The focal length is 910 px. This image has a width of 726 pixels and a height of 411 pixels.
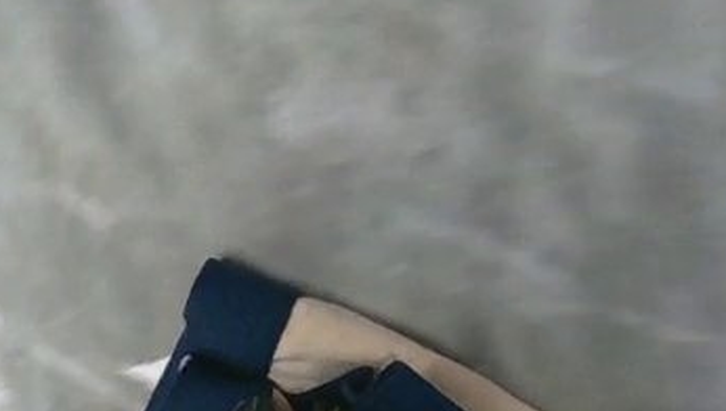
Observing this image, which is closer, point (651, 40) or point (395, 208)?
point (651, 40)

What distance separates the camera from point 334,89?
12.6cm

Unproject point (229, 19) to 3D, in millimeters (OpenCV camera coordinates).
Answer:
(-18, -25, 127)

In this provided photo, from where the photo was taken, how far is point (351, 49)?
0.402 feet

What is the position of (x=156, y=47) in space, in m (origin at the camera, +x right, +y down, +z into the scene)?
(-0.030, -0.022, 0.133)

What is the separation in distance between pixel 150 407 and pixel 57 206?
0.122 ft

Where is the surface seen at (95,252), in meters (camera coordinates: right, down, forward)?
(-0.046, 0.008, 0.153)

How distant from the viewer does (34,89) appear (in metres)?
0.143

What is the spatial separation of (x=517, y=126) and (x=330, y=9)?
0.093ft

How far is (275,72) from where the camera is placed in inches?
5.03

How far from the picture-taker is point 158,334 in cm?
15.6

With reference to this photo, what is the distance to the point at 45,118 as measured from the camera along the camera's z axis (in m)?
0.145

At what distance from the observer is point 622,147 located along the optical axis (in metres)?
0.116

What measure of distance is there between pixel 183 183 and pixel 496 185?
4.9 centimetres

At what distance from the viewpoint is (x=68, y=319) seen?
162 mm

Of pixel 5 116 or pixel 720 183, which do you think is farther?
pixel 5 116

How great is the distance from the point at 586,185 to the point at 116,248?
0.254ft

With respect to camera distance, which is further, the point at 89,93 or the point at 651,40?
the point at 89,93

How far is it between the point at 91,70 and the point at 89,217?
26 millimetres

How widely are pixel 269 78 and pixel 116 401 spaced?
2.94 inches

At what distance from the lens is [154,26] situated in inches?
5.16
